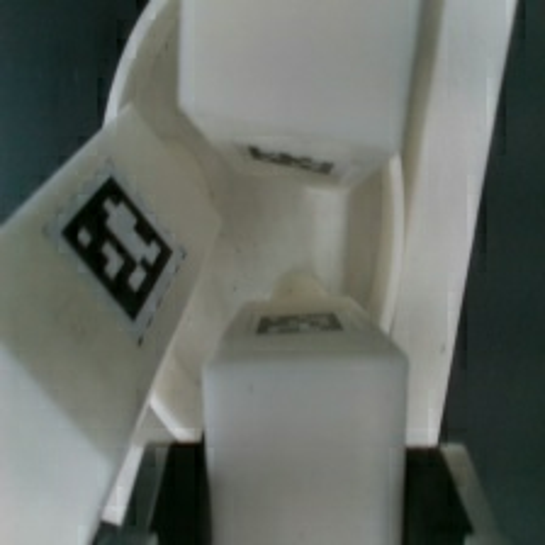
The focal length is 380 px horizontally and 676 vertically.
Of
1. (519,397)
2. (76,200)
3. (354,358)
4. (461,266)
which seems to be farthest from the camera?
(519,397)

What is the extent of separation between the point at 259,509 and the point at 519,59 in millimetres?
135

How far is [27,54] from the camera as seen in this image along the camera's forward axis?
15.2 centimetres

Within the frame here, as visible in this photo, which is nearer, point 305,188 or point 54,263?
point 54,263

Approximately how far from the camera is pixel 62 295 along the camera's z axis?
0.08 m

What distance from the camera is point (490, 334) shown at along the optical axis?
0.16m

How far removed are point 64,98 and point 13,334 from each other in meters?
0.10

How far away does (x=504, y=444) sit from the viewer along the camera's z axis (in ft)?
0.54

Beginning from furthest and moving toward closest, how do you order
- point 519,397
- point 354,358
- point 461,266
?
point 519,397 → point 461,266 → point 354,358

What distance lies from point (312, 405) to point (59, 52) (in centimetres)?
13.8

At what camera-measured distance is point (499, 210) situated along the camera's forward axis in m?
0.15

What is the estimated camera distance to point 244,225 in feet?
0.49

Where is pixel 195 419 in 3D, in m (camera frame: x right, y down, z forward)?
(-0.030, 0.031, 0.142)

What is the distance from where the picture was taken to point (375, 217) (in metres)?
0.14

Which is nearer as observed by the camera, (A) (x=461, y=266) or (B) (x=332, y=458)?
(B) (x=332, y=458)

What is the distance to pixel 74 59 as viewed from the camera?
0.498ft

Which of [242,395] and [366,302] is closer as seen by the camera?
[242,395]

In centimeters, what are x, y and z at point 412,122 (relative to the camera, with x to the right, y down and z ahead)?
(4.5, -2.7, 12.7)

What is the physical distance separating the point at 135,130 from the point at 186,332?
52 millimetres

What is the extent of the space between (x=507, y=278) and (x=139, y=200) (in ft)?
0.46

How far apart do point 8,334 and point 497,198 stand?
0.518ft

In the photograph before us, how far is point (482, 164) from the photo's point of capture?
119mm

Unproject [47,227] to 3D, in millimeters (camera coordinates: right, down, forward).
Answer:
(-52, -5, 87)
